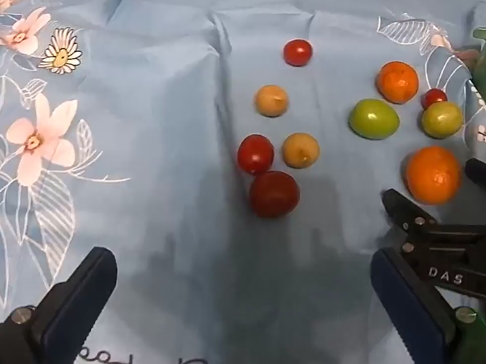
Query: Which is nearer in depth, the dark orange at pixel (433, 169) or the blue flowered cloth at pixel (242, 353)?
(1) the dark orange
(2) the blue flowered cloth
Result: (2)
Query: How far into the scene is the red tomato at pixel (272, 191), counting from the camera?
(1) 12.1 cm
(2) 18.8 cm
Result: (2)
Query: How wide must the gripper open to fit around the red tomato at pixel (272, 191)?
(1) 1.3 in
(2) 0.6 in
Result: (1)
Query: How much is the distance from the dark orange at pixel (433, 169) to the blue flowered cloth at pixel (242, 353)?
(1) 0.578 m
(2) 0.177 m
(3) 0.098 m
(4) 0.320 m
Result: (2)
